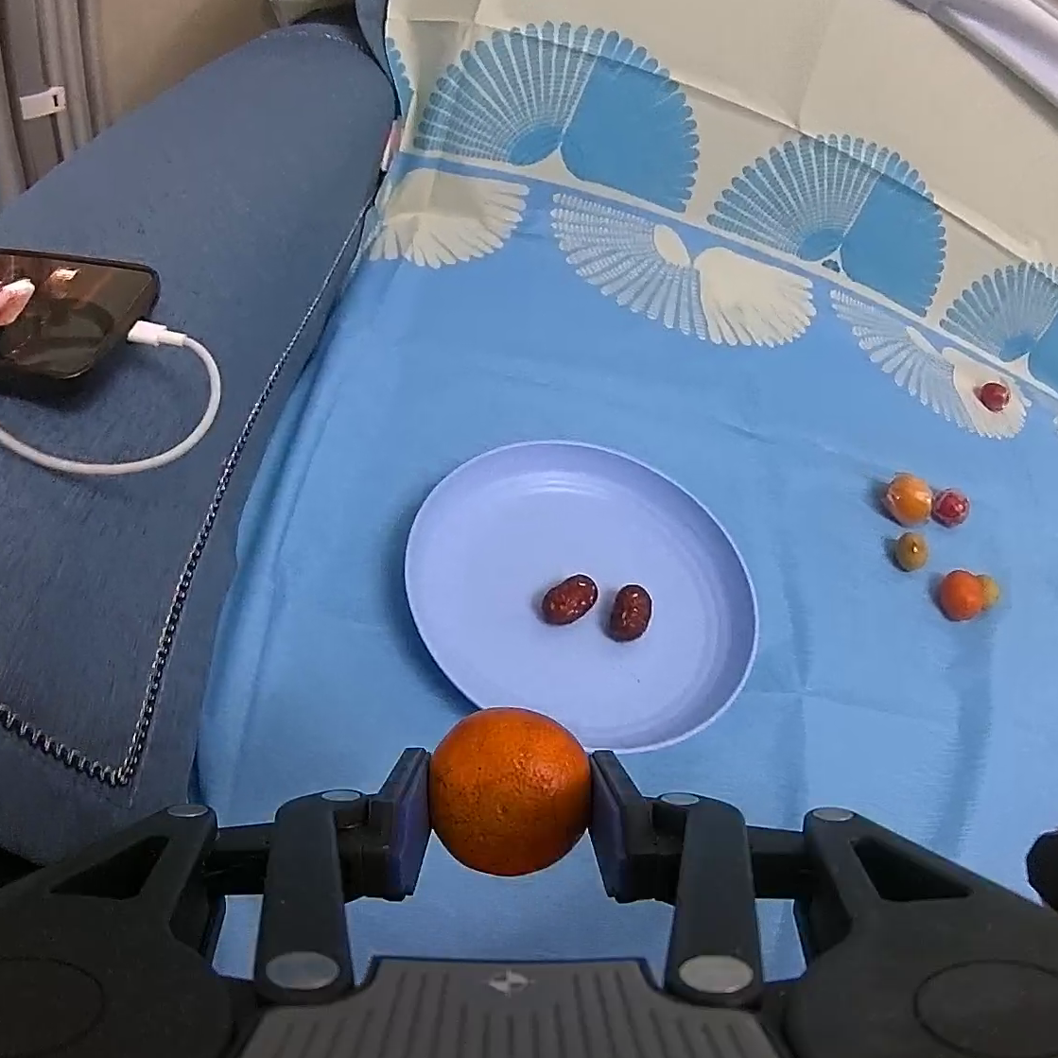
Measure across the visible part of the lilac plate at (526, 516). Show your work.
Physical size ≈ 20.1 cm
Edges: (412, 525), (752, 659)
Size in the image = sqrt((752 - 412)^2 + (659 - 525)^2) = 365 px
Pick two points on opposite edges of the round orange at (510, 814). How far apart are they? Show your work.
Physical size ≈ 3.3 cm
Edges: (510, 708), (510, 875)
Size in the image = 875 - 708 = 167 px
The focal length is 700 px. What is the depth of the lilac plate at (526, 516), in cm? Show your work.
Distance = focal length * physical size / size in the image = 700 * 20.1 / 365 = 38.5 cm
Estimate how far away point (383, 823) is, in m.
0.10
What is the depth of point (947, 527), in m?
0.50
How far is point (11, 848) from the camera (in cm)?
18.6
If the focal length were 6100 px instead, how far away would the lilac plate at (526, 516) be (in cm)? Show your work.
Distance = focal length * physical size / size in the image = 6100 * 20.1 / 365 = 335.9 cm
